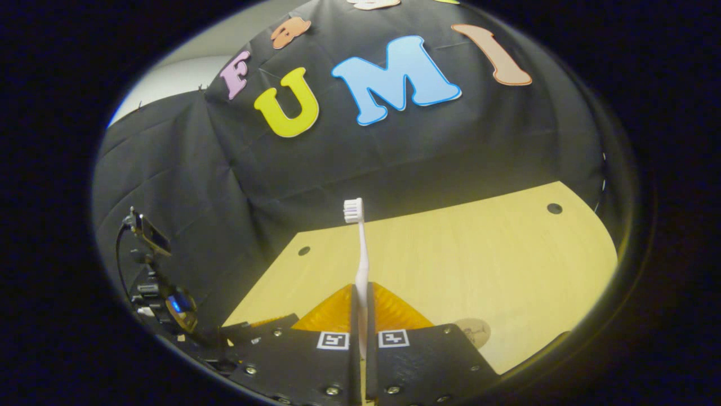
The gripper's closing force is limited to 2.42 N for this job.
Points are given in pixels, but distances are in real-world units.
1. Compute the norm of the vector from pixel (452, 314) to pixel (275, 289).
about 488 mm
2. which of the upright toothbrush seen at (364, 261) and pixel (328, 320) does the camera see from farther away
the upright toothbrush seen at (364, 261)
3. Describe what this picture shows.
A fisheye view from a gripper shows a white toothbrush held in front of a light wooden table, with colourful letters on a dark cloth behind it.
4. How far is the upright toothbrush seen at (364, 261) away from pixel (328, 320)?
about 71 mm
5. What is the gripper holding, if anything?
A white toothbrush
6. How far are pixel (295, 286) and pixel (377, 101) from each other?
about 663 mm
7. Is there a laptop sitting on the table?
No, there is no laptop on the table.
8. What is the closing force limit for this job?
2.42 N
